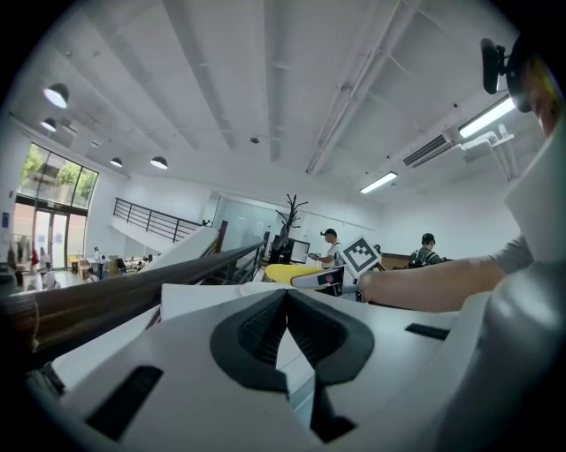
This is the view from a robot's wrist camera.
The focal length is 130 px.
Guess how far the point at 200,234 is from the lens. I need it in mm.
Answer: 2679 millimeters
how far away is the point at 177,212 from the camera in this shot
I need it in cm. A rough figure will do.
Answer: 375 centimeters
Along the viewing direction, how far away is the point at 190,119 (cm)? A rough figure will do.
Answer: 250 centimeters
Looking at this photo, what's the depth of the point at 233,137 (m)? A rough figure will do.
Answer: 3.27 meters
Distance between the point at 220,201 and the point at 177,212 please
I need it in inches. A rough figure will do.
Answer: 65 inches
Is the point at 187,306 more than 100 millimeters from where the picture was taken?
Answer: yes
